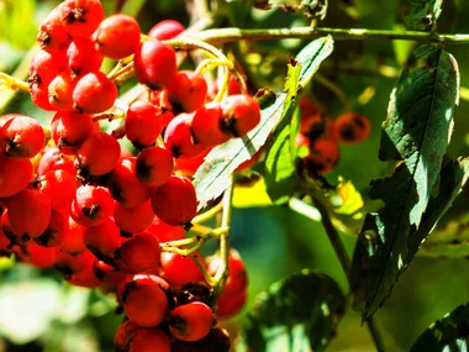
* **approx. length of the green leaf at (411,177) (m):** 0.051
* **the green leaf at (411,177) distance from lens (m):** 0.232
